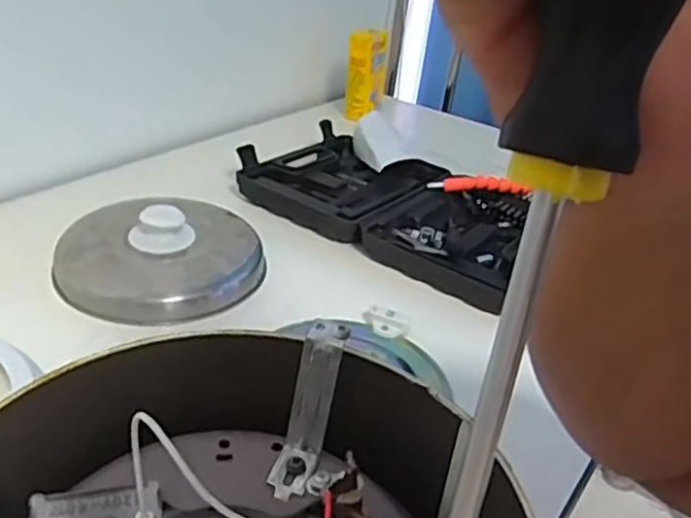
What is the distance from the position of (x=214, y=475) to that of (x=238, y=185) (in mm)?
514

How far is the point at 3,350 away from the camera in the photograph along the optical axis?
1.463 feet

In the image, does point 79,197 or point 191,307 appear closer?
point 191,307

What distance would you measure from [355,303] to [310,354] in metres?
0.319

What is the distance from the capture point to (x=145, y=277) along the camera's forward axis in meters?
0.556

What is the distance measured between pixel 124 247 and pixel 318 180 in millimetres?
278

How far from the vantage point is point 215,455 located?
286 millimetres

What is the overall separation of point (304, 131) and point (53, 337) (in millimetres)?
537

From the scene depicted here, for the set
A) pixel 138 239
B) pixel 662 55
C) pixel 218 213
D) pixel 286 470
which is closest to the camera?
pixel 662 55

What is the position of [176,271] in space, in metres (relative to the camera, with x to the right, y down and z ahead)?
(-0.146, 0.011, 0.566)

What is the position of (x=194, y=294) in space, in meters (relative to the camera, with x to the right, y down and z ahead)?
(-0.127, 0.030, 0.555)

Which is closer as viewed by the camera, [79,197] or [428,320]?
[428,320]

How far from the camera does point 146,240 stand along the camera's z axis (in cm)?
59.9

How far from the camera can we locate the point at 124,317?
21.42 inches

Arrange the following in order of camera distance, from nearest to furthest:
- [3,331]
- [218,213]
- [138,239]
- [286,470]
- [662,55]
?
[662,55]
[286,470]
[3,331]
[138,239]
[218,213]

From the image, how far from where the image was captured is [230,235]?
0.630 meters

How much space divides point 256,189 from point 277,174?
0.045 metres

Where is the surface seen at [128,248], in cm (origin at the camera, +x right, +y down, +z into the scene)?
(-19.4, -0.9, 58.7)

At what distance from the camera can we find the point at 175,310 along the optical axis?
0.561m

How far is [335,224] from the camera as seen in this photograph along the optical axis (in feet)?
2.244

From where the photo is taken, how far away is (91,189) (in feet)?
2.416

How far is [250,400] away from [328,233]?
380 mm

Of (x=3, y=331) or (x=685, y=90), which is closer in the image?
(x=685, y=90)
